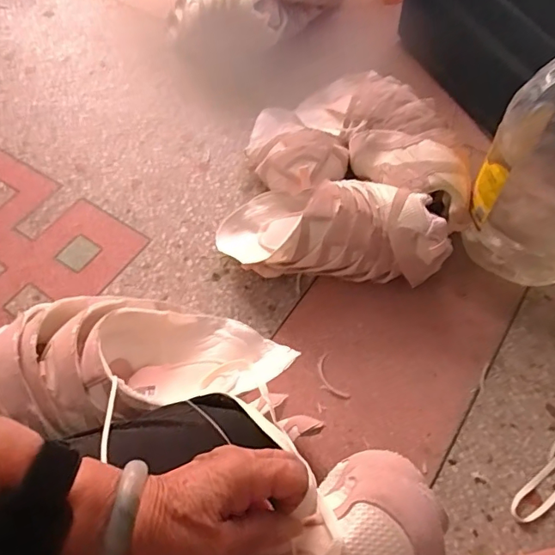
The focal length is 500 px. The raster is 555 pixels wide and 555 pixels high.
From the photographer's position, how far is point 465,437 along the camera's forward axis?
2.314ft

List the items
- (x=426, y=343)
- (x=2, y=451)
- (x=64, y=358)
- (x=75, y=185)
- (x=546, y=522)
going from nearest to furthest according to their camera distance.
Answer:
(x=2, y=451)
(x=64, y=358)
(x=546, y=522)
(x=426, y=343)
(x=75, y=185)

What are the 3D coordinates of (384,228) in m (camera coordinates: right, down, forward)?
(0.162, -0.073, 0.752)

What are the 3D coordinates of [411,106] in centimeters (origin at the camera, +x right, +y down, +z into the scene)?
(23.5, -30.1, 87.2)

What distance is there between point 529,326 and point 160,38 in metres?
1.00

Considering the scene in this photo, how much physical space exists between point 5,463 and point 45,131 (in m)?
0.98

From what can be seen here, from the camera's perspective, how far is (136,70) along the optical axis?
1136 millimetres

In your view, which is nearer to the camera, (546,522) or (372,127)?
(546,522)

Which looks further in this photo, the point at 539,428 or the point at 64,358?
the point at 539,428

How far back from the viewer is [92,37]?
1210mm

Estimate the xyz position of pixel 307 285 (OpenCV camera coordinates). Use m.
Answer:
(0.052, 0.014, 0.843)

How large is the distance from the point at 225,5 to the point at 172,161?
350mm

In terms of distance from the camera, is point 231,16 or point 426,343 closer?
point 426,343

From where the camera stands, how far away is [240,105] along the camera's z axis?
1.04m

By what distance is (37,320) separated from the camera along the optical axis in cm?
52.8

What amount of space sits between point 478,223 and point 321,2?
0.68m

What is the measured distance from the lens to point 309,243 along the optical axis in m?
0.75

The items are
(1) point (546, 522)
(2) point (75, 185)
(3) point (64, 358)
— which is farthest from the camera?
(2) point (75, 185)

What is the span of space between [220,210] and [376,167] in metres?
0.29

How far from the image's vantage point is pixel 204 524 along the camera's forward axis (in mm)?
256

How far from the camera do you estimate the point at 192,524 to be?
25.5 cm

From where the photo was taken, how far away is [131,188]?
971mm

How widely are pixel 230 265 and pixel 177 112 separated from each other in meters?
0.41
